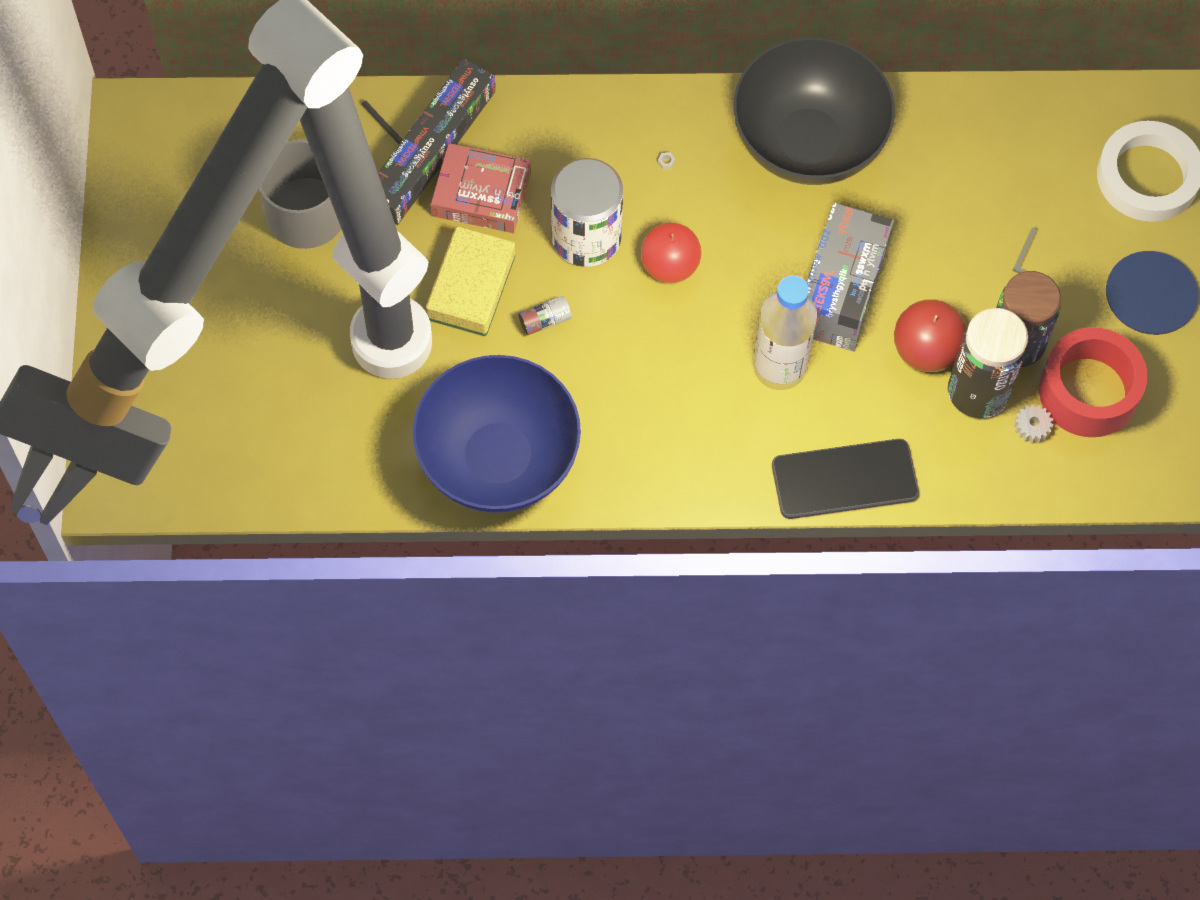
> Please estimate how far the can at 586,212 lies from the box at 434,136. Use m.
0.22
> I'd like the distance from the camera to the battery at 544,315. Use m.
2.74
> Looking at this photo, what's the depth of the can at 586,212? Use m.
2.69
